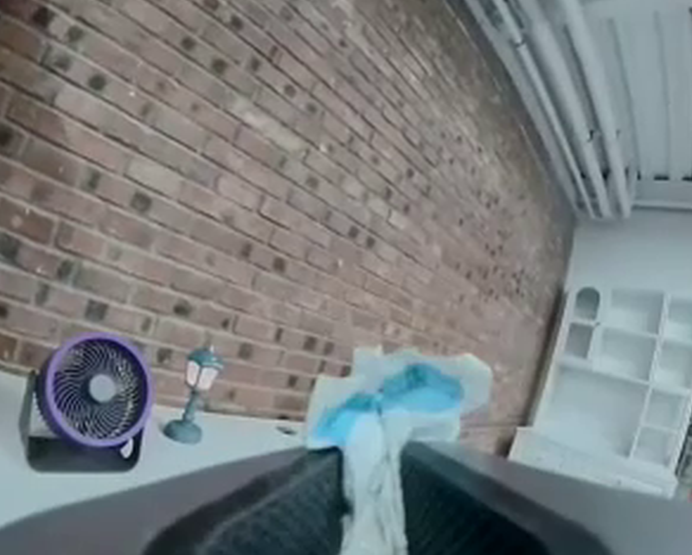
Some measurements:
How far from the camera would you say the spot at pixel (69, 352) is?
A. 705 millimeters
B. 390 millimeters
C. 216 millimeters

B. 390 millimeters

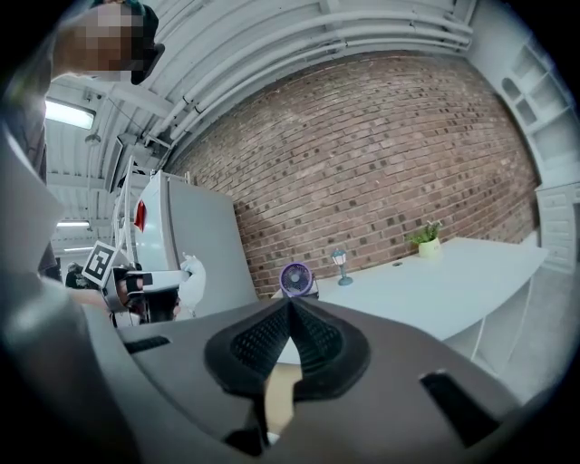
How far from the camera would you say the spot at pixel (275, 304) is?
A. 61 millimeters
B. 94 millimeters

B. 94 millimeters

